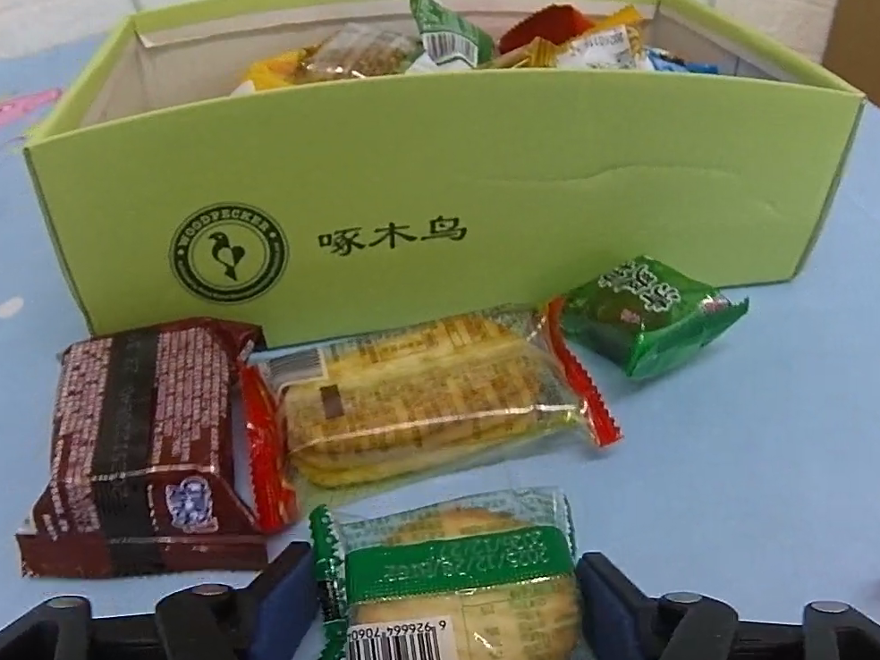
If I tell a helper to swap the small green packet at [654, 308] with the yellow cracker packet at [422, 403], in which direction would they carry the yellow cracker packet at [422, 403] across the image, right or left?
right
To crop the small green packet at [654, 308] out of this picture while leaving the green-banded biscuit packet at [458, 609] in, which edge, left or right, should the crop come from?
right
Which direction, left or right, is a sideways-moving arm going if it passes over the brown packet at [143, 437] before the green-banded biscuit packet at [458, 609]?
right
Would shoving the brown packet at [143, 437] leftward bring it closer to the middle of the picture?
no
